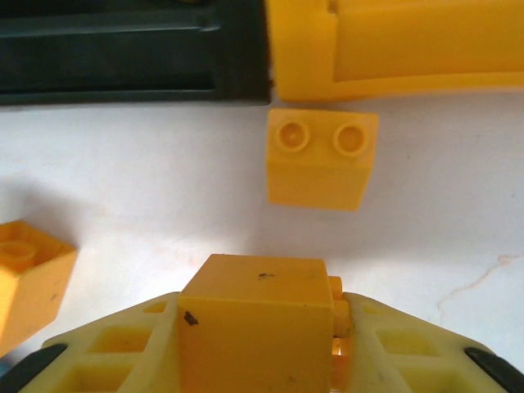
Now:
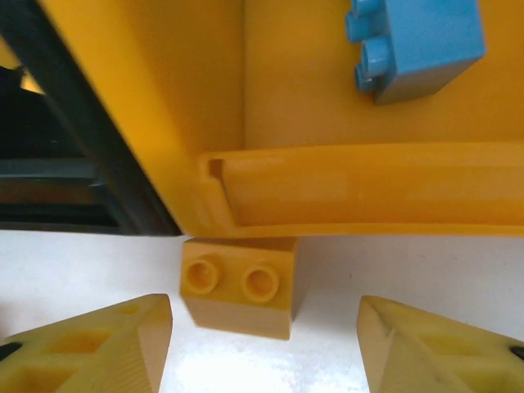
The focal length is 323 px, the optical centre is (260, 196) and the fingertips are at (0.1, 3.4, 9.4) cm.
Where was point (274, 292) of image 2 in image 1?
[364, 147]
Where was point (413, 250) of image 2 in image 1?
[468, 128]
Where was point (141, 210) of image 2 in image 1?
[245, 64]
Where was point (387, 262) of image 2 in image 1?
[442, 143]
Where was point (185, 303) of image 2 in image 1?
[268, 169]
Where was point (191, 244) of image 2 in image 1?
[278, 110]
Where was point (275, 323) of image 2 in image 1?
[353, 187]
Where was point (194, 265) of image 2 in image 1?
[287, 125]
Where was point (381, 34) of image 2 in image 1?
out of view
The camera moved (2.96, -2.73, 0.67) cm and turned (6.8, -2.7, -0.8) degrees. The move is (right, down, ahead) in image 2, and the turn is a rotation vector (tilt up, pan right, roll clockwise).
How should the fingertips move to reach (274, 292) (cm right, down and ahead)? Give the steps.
In image 1: (364, 147)
Lens distortion: small
With the camera's turn undone = (364, 147) rotated by (-6.8, 2.7, 0.8) degrees = (380, 187)
Disparity in x = 380 - 274 = 106 px
Pixels from centre = 380 - 260 = 120 px
Depth = (focal length * move right - pixels from centre * move ahead) / disparity = (323 * 2.96 - 120 * 0.67) / 106 = (956.08 - 80.4) / 106 = 875.68 / 106 = 8.3 cm
Right of the camera = (x - centre x) * depth / focal length = (274 - 260) * 8.3 / 323 = 0.4 cm
Down from the camera = (y - centre y) * depth / focal length = (292 - 196) * 8.3 / 323 = 2.5 cm
Offset = (right, down, depth) - fingertips = (0.4, 2.5, 8.3) - (0.1, 3.4, 9.4) = (0.3, -0.9, -1.1) cm
Between the fingers? maybe
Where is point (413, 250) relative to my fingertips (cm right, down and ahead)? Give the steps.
In image 1: (468, 128)
Lens distortion: small
With the camera's turn undone = (468, 128) rotated by (-6.8, 2.7, 0.8) degrees = (487, 169)
Disparity in y = 169 - 250 = -81 px
Pixels from centre = 169 - 196 = -27 px
Depth = (focal length * move down - pixels from centre * move ahead) / disparity = (323 * (-2.73) - (-27) * 0.67) / (-81) = (-881.79 - (-18.09)) / (-81) = -863.7 / (-81) = 10.7 cm
Right of the camera = (x - centre x) * depth / focal length = (413 - 260) * 10.7 / 323 = 5.1 cm
Down from the camera = (y - centre y) * depth / focal length = (250 - 196) * 10.7 / 323 = 1.8 cm
Offset = (right, down, depth) - fingertips = (5.1, 1.8, 10.7) - (0.1, 3.4, 9.4) = (5.0, -1.6, 1.3) cm
Between the fingers? no
